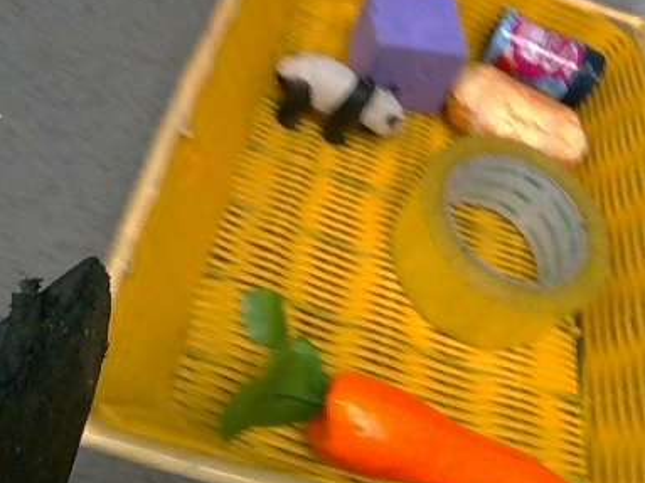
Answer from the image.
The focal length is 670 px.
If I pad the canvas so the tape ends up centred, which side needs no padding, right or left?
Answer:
left
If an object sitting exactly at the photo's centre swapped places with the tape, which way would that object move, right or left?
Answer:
right
